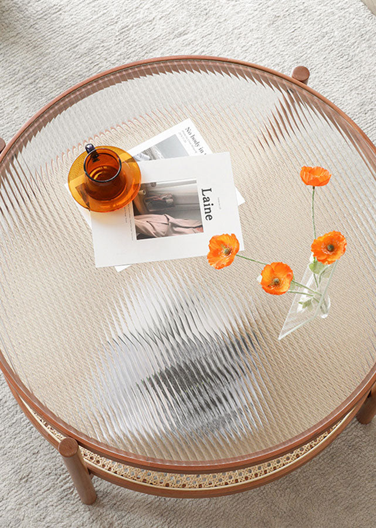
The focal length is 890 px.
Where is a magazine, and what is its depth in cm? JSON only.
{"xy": [162, 150], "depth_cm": 173.7}
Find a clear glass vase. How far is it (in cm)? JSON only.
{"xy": [310, 297], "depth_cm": 155.9}
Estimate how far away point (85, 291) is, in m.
1.637
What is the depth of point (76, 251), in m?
1.666
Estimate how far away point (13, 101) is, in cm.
227.1
